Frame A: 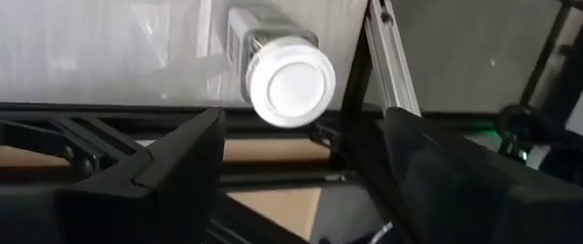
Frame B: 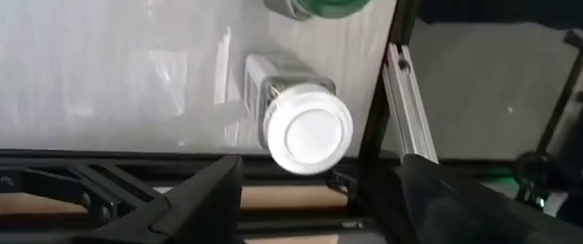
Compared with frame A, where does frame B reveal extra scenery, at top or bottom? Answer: Top
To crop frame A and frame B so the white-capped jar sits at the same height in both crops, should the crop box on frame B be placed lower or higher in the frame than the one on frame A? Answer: Lower
